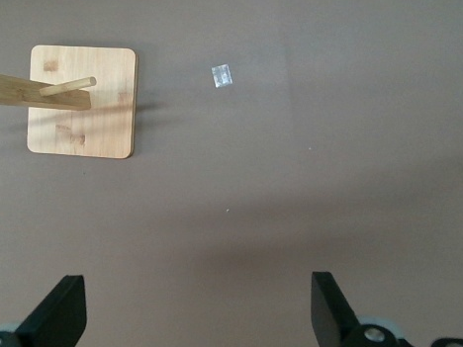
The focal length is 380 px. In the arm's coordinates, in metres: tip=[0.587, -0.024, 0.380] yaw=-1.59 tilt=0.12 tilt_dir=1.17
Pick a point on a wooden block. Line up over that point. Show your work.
Wooden block: at (99, 130)
Spot straight below the gripper: (247, 168)
Error right in the image ≈ -0.217 m
Error up in the image ≈ 0.058 m
Image right, in the arm's axes = (cos(yaw), sin(yaw)) = (cos(-1.59), sin(-1.59)) = (-0.019, -1.000)
Image up, in the arm's axes = (-sin(yaw), cos(yaw)) = (1.000, -0.019)
Move = error right × image right + error up × image up = -0.217 × (-0.019, -1.000) + 0.058 × (1.000, -0.019) = (0.062, 0.216) m
New position = tip + move = (0.587, -0.024) + (0.062, 0.216) = (0.649, 0.192) m
Distance to move = √(0.062² + 0.216²) = 0.225 m
Lined up before the move (within 0.02 m)? 0.225 ≥ 0.02, so no
